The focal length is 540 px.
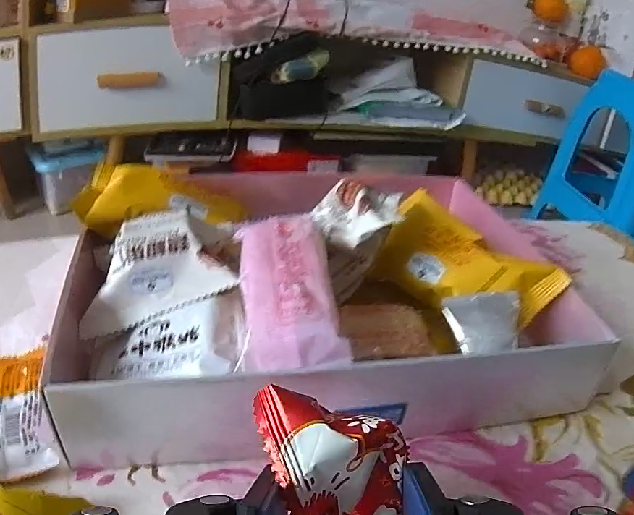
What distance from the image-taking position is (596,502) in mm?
200

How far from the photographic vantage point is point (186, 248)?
0.825 ft

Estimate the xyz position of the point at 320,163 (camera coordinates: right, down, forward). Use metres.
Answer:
(0.006, -0.210, 1.201)

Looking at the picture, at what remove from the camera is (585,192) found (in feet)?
4.497

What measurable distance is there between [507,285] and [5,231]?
42.23 inches

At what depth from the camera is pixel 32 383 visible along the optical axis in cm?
21.8

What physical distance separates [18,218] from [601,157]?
151.4 cm

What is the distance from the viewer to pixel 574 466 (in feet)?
0.719

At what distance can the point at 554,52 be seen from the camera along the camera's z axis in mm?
1373

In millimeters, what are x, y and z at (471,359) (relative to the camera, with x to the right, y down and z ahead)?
(62, 40, 209)

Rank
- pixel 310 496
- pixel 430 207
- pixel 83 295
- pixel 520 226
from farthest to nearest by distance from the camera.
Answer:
pixel 520 226
pixel 430 207
pixel 83 295
pixel 310 496

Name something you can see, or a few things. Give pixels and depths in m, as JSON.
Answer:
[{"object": "floral bedspread", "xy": [495, 468], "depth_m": 0.215}, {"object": "orange-and-white sachet", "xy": [3, 417], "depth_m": 0.199}, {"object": "crumpled red-and-white foil snack packet", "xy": [339, 471], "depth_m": 0.129}]

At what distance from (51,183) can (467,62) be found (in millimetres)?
953

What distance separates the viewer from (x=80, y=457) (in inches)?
7.56

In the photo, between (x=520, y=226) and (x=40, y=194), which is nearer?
(x=520, y=226)

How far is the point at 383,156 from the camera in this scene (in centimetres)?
126.1

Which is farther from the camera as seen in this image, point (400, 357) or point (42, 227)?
point (42, 227)

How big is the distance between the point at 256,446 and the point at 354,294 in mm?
110
